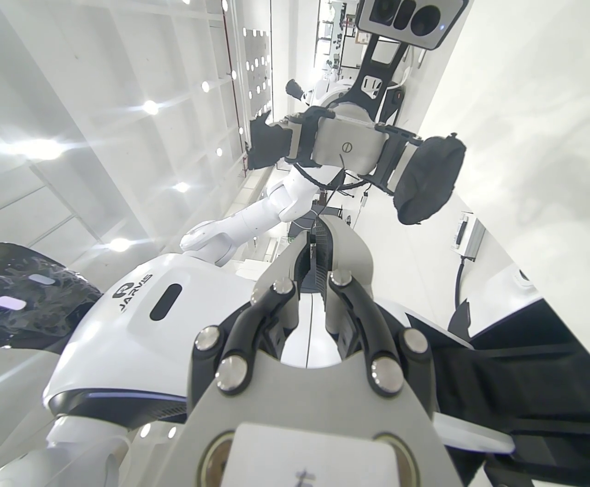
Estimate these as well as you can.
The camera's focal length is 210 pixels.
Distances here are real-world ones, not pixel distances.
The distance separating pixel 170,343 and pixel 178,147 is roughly 5.96 metres.
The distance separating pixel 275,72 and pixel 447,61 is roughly 5.96 metres.
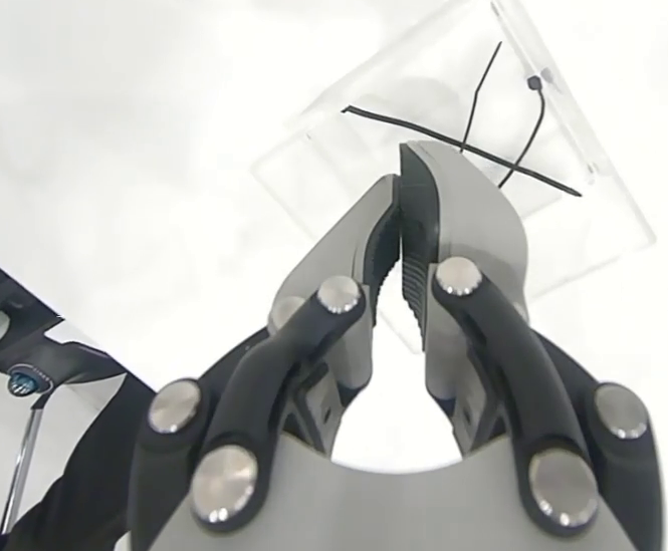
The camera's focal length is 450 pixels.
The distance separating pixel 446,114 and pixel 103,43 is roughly 0.13 metres.
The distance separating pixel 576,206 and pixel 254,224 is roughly 0.14 metres.
